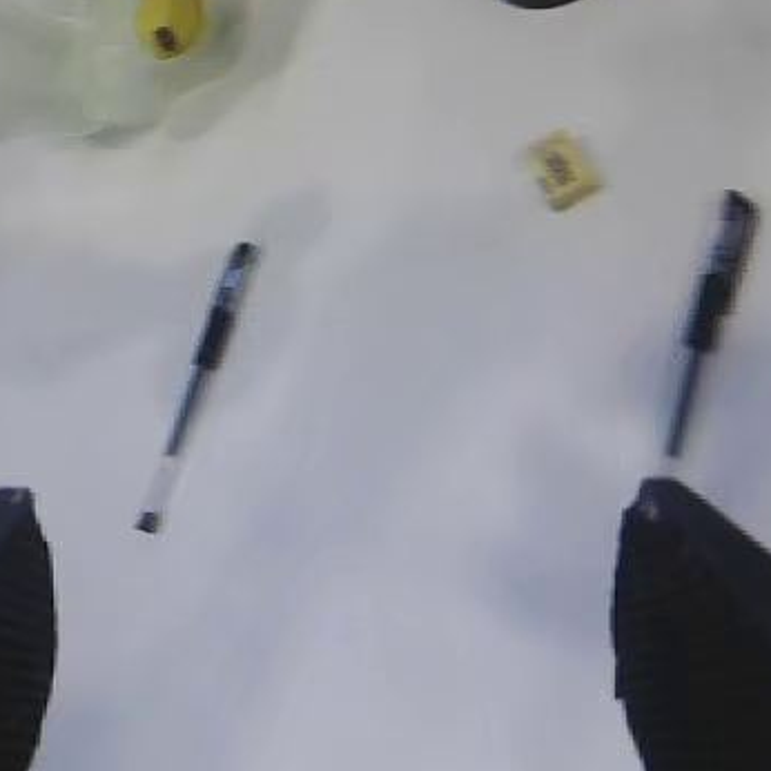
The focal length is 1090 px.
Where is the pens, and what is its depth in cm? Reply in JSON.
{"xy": [201, 377], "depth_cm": 54.2}
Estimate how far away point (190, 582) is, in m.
0.494
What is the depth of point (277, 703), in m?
0.447
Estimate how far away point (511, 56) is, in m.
0.530
